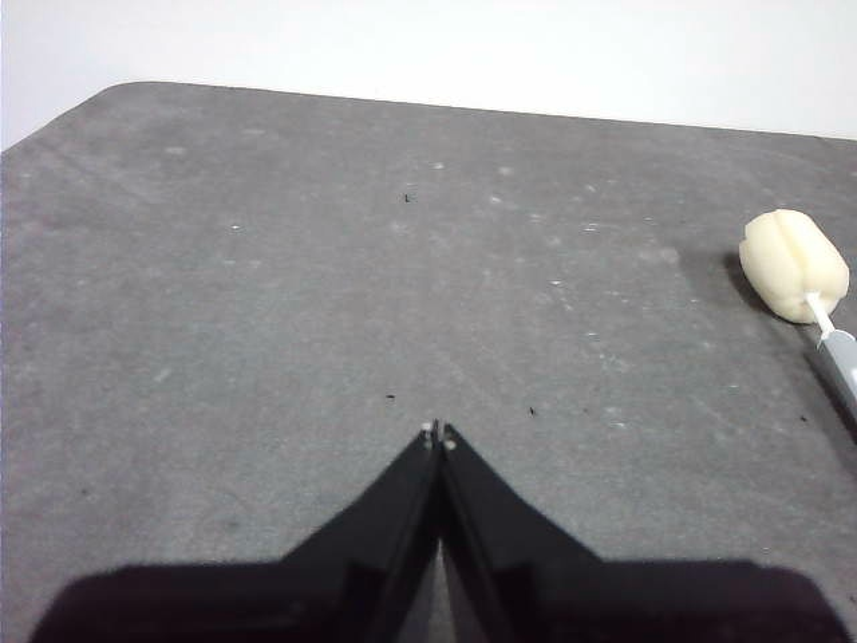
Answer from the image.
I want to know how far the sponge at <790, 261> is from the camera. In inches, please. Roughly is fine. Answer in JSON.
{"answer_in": 15}
